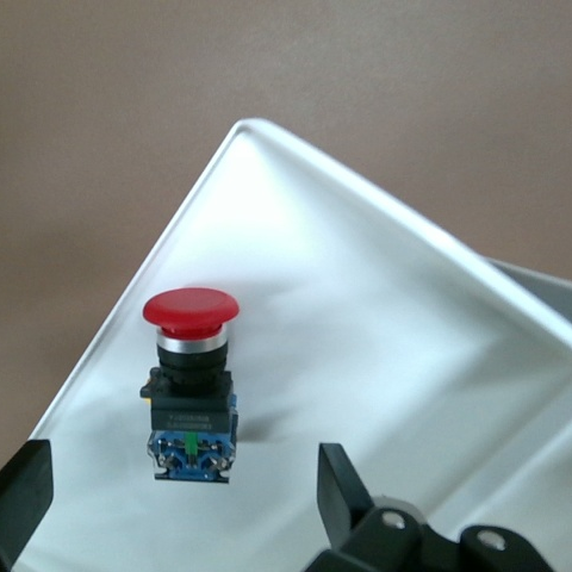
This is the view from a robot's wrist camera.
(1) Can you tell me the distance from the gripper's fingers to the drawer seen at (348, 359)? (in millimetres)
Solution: 95 mm.
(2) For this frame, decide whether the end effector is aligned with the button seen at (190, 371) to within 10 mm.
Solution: No.
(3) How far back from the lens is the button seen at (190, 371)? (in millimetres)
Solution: 183 mm.
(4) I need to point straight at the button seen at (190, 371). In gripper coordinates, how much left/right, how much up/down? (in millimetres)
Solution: 1 mm to the left / 24 mm up.
